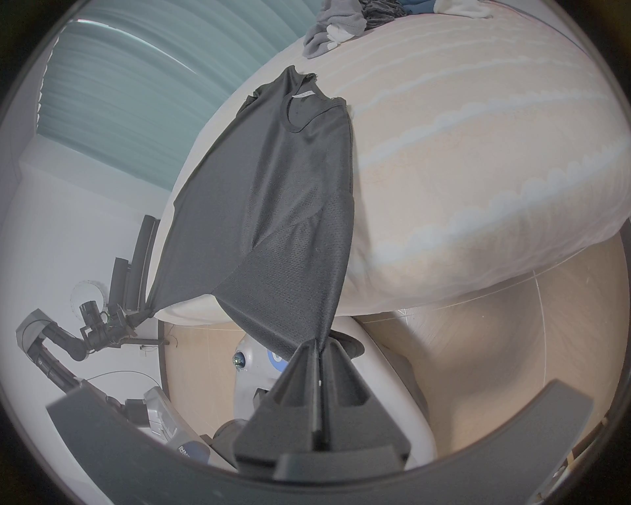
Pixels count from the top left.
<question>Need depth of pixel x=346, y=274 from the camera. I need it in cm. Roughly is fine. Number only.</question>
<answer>13</answer>
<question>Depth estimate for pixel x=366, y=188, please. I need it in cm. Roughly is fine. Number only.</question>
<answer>12</answer>
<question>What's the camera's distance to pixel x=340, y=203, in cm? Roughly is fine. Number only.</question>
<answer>12</answer>
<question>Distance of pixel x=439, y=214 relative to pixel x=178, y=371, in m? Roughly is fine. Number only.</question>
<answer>2.21</answer>
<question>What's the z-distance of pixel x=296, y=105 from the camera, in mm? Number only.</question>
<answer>203</answer>
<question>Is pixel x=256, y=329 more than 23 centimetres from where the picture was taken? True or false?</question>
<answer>false</answer>
